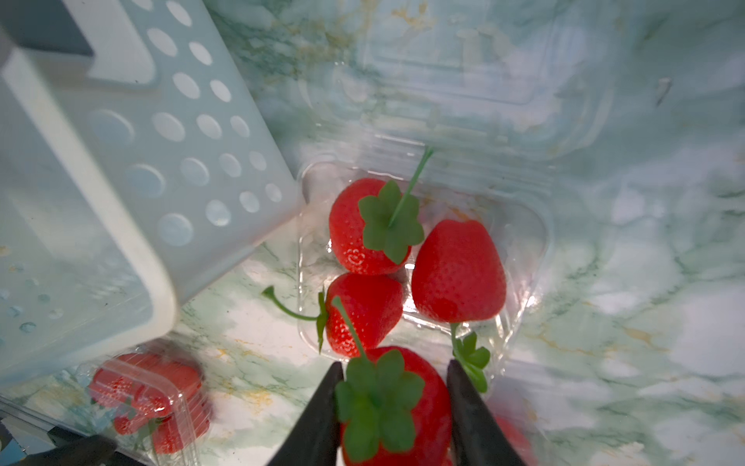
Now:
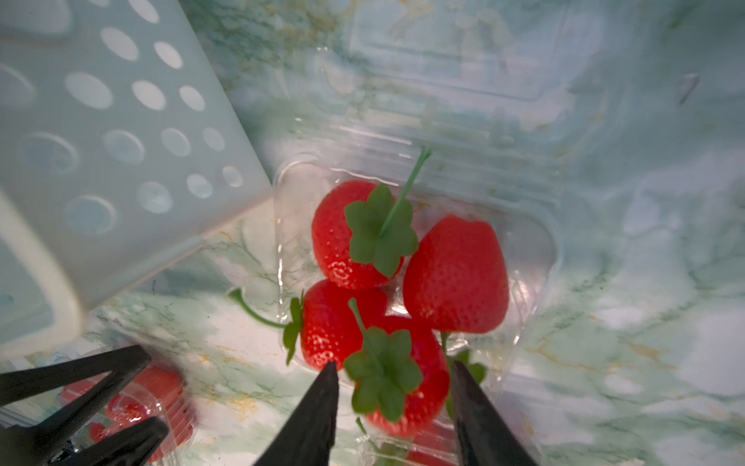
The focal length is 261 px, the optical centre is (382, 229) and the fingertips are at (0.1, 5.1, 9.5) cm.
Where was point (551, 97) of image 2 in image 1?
[541, 101]
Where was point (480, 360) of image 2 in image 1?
[484, 346]
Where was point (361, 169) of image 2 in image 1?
[373, 167]
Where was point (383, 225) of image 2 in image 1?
[392, 217]
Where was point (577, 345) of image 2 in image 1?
[575, 330]
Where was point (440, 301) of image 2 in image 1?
[446, 294]
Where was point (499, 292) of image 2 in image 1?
[498, 284]
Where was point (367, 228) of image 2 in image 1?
[378, 219]
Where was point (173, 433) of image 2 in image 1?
[192, 425]
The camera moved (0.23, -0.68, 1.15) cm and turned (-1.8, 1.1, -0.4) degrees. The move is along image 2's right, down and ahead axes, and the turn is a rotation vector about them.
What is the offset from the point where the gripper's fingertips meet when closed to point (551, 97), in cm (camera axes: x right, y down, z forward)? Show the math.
In image 1: (541, 101)
Lens distortion: small, but non-square pixels can throw off triangulation
Depth by eye ≈ 9.2 cm
Right of the camera ≈ 5.9 cm
Down from the camera ≈ -4.3 cm
Offset = (right, down, depth) − fingertips = (5.9, -4.3, 9.2) − (0.1, 5.1, 9.5) = (5.8, -9.4, -0.3) cm
Would closing now pinch that exact spot? no
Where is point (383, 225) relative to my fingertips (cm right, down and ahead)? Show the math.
In image 1: (392, 217)
Lens distortion: small
Corrected for the turn = (392, 217) rotated by (1.8, -1.1, 0.4) degrees = (387, 209)
Parallax in y = 209 − 225 = -16 px
Pixels from centre = 209 − 229 = -20 px
Depth = (focal length × move down − pixels from centre × move ahead) ÷ parallax = (261 × (-0.68) − (-20) × 1.15) ÷ (-16) = (-177.48 − (-23)) ÷ (-16) = -154.48 ÷ (-16) = 9.7 cm
Right of the camera = (x − centre x) × depth ÷ focal length = (383 − 382) × 9.7 ÷ 261 = 0.0 cm
Down from the camera = (y − centre y) × depth ÷ focal length = (225 − 229) × 9.7 ÷ 261 = -0.1 cm
Offset = (right, down, depth) − fingertips = (0.0, -0.1, 9.7) − (0.1, 5.1, 9.5) = (-0.1, -5.2, 0.2) cm
Would closing now pinch that exact spot? no
